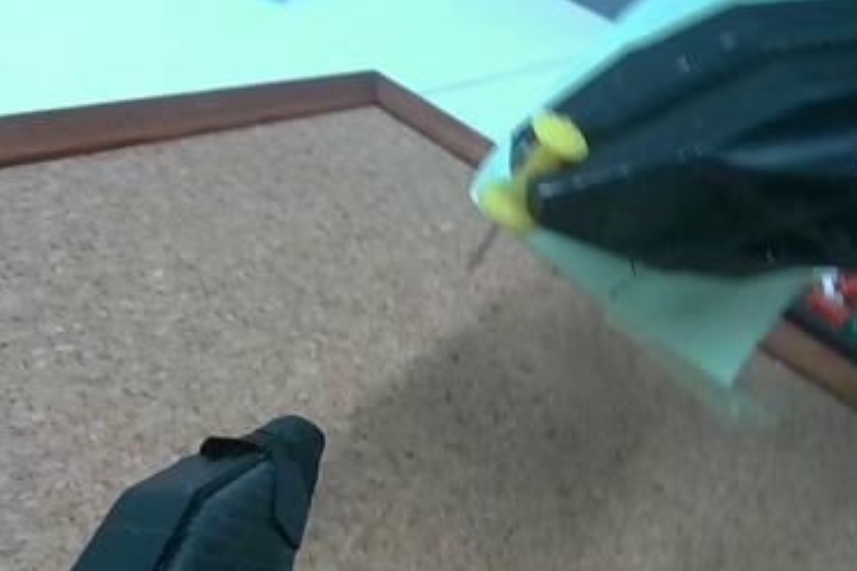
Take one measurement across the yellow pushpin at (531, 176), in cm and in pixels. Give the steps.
Real size ≈ 1.5 cm
Edge pixels: (499, 224), (571, 121)
Apparent size = √((571 − 499)² + (224 − 121)²) = 126 px
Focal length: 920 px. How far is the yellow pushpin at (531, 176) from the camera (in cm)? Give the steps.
Depth = focal length × real size / apparent size = 920 × 1.5 / 126 = 11.0 cm
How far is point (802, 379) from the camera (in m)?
0.245
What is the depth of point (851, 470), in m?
0.218
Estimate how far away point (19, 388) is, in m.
0.150
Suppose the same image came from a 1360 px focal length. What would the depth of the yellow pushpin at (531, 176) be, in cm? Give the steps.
Depth = focal length × real size / apparent size = 1360 × 1.5 / 126 = 16.2 cm
